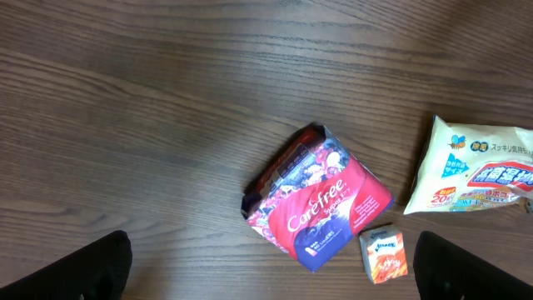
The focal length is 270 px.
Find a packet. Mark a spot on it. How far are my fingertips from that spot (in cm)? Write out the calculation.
Where the fingertips would meet: at (265, 246), depth: about 9.5 cm
Packet: at (475, 177), depth: about 32.0 cm
Forward = object depth - fingertip depth = 32.0 - 9.5 = 22.5 cm
Right of the fingertips: about 24.9 cm
Down from the fingertips: about -0.1 cm
Straight-line distance = sqrt(forward^2 + right^2 + down^2) = sqrt(22.5^2 + 24.9^2 + (-0.1)^2) = 33.6 cm
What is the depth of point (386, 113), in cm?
32.0
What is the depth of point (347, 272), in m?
0.400
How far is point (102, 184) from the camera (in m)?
0.308
